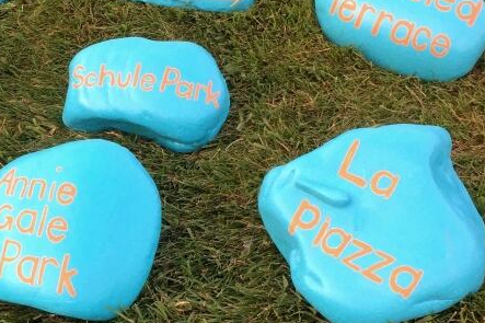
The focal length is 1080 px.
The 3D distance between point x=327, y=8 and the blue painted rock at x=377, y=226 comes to 33.3 centimetres.
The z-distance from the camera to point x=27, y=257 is 115.5 centimetres.
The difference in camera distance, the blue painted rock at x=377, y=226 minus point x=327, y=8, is -19.9 centimetres.
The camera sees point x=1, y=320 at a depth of 119.6 centimetres.
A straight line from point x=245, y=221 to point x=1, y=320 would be 29.9 centimetres long.
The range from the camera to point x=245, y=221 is 123.4 centimetres.
